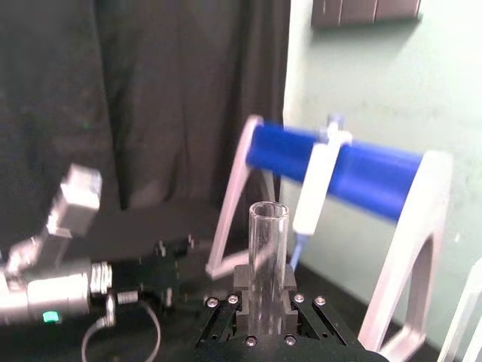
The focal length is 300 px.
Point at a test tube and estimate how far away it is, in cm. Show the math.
Position in the image: (265, 267)
Opposite edges: (249, 268), (284, 268)
Apparent span = 284 - 249 = 35 px
Real span ≈ 1.7 cm
Distance = focal length * real span / apparent span = 300 * 1.7 / 35 = 14.6 cm
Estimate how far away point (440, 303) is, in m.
0.683
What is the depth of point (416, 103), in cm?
63.6
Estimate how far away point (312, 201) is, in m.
0.347
